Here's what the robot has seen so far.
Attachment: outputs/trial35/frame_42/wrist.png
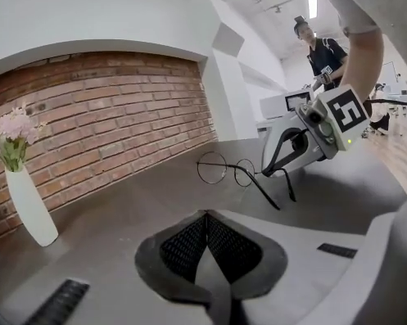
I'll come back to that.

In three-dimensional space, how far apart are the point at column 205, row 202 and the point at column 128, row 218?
172 millimetres

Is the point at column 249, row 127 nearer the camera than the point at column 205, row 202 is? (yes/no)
no

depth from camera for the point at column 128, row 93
555 millimetres

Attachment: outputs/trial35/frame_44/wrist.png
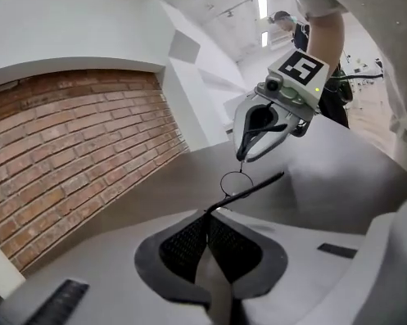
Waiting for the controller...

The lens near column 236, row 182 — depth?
257 millimetres

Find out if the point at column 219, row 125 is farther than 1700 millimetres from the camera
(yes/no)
no

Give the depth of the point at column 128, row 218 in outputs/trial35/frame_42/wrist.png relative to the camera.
238 millimetres

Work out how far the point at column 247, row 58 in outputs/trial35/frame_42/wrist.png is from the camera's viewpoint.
1223 millimetres

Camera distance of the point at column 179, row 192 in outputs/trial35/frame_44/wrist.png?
333 millimetres

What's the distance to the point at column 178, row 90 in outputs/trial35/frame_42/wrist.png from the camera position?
778 millimetres

